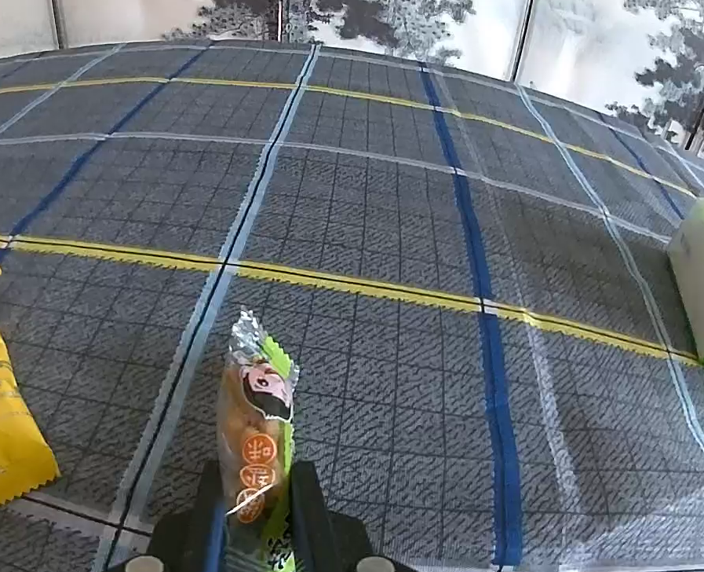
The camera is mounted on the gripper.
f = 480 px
1. Work out how far pixel <360, 187> is from the camera's viewpoint. A rough figure will do. Tell me briefly.
Estimated at 243 mm.
2. Work out how far pixel <173, 56> is from the camera's viewpoint. A rough figure will do. Tell me briefly.
Estimated at 394 mm.
3. Work out how far pixel <473, 284> is from the camera's viewpoint. A rough figure will do. Tell me briefly.
Estimated at 200 mm.
4. Work out how far pixel <27, 275> is from the camera's viewpoint. A rough figure will do. Tell me briefly.
Estimated at 164 mm.
